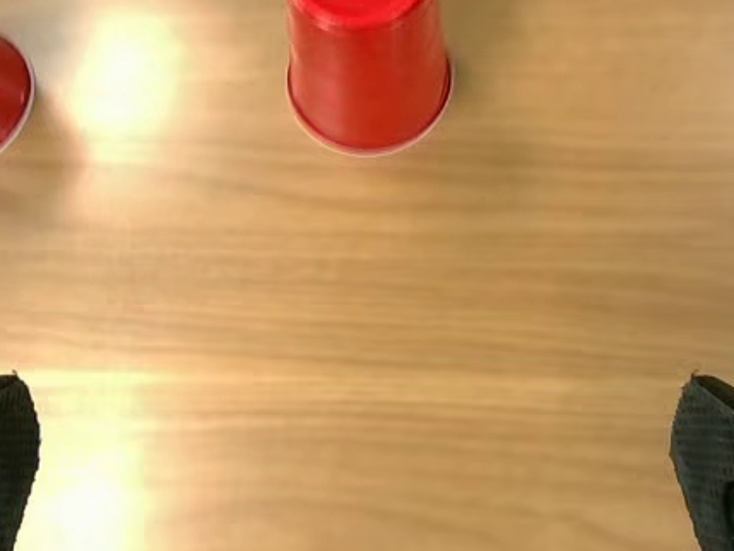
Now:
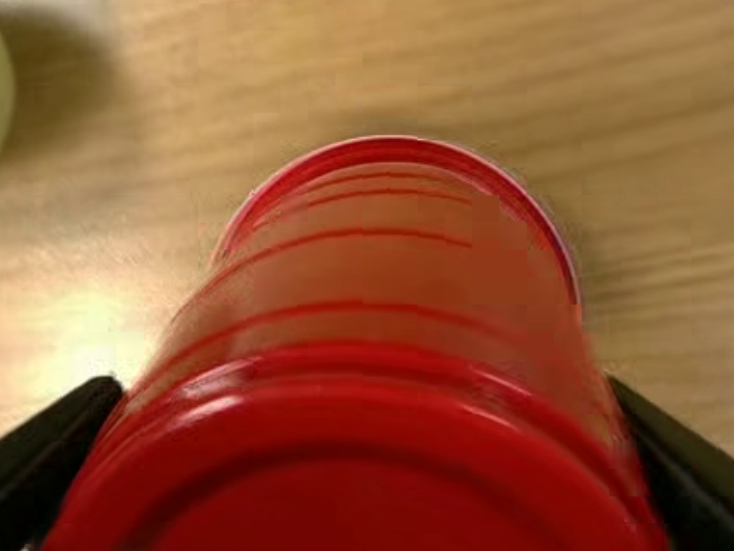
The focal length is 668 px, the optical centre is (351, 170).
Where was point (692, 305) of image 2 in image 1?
[720, 260]
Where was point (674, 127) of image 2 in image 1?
[719, 172]
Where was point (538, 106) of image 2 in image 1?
[653, 148]
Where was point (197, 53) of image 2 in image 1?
[491, 87]
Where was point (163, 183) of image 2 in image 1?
[460, 142]
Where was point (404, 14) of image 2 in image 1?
[595, 93]
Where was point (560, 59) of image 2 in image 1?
[666, 129]
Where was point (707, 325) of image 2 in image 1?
[727, 272]
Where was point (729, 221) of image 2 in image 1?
out of view
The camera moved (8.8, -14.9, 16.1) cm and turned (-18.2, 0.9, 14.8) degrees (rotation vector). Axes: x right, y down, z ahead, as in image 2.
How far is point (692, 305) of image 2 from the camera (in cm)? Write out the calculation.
Same point in image 1: (720, 260)
Lens distortion: small
Without the rotation = (720, 260) rotated by (18.2, -0.9, -14.8) degrees = (701, -51)
Shift in y = -51 - 305 = -356 px
Pixels from centre = -51 - 170 = -221 px
Depth = (focal length × move down - pixels from centre × move ahead) / shift = (668 × (-14.9) - (-221) × 16.1) / (-356) = (-9953.2 - (-3558.1)) / (-356) = -6395.1 / (-356) = 18.0 cm
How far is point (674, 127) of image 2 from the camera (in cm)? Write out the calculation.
Same point in image 1: (719, 172)
Lens distortion: small
Without the rotation = (719, 172) rotated by (18.2, -0.9, -14.8) degrees = (692, -146)
Shift in y = -146 - 127 = -273 px
Pixels from centre = -146 - 170 = -316 px
Depth = (focal length × move down - pixels from centre × move ahead) / shift = (668 × (-14.9) - (-316) × 16.1) / (-273) = (-9953.2 - (-5087.6)) / (-273) = -4865.6 / (-273) = 17.8 cm
